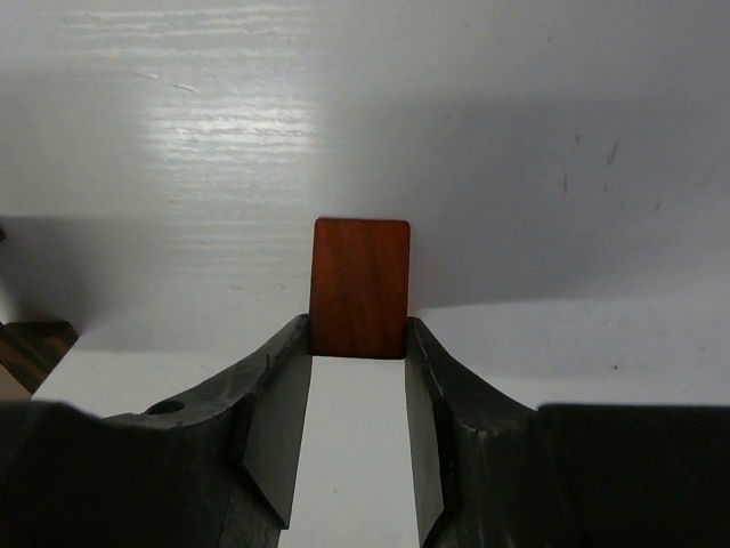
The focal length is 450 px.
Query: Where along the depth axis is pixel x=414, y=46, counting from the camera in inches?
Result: 4.2in
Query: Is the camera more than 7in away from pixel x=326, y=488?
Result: Yep
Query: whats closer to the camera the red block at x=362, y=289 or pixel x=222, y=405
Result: Pixel x=222, y=405
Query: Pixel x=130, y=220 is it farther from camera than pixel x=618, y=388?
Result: Nope
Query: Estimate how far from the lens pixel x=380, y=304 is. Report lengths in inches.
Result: 5.5in
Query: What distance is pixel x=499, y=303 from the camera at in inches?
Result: 6.1in
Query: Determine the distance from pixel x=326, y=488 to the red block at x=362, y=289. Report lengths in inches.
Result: 6.3in
